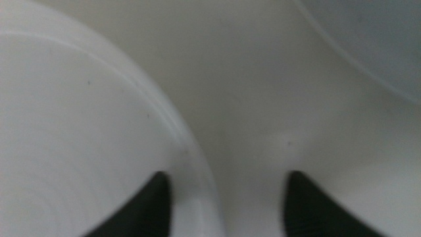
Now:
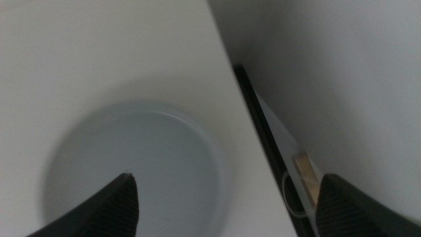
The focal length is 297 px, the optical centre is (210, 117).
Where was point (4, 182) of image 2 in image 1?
out of view
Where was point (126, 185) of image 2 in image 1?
on the gripper
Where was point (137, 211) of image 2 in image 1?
on the gripper
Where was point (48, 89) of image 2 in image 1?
out of view
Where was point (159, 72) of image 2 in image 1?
out of view
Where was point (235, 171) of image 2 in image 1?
out of view
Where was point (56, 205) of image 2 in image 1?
out of view
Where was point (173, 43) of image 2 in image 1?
out of view
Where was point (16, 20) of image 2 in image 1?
out of view
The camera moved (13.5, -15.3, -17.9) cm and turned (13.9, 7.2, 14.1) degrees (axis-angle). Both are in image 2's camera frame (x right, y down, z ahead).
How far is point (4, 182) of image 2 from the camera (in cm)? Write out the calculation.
Same point in image 1: out of view, so can't triangulate
Depth: about 31.9 cm
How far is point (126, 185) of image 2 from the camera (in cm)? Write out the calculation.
Same point in image 1: it moves with the camera, so can't triangulate
Depth: about 10.5 cm
